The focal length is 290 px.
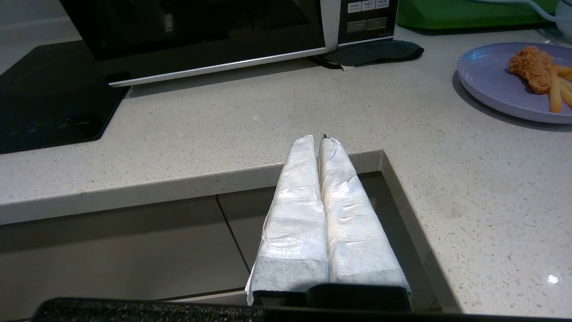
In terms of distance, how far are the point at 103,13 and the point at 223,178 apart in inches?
11.39

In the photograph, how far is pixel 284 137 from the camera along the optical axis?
0.375 m

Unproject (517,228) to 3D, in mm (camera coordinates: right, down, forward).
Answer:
(209, 59, 259)

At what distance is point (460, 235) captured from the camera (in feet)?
0.856

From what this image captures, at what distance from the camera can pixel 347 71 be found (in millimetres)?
476

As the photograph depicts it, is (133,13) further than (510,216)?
Yes

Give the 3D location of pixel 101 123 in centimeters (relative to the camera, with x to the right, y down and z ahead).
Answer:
(-28.5, -6.0, 44.2)

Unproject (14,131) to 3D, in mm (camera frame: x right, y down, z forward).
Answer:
(-434, -49, 459)

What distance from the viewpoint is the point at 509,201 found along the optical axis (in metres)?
0.279

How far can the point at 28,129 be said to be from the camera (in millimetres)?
459

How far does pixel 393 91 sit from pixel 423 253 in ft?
0.803

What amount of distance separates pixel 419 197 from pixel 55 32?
914 millimetres

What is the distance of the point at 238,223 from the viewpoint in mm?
398

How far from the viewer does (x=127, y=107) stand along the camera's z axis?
1.556 feet

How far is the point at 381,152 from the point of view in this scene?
338mm

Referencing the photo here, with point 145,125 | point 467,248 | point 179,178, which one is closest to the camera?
point 467,248

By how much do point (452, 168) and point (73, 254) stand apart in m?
0.492

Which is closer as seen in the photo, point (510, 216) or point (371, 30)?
point (510, 216)

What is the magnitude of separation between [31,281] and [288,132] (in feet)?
1.422

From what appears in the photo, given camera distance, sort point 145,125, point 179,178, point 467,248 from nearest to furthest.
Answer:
1. point 467,248
2. point 179,178
3. point 145,125

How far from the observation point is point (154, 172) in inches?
14.10

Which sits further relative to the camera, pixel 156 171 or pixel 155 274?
pixel 155 274

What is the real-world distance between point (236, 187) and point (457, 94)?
1.066 feet
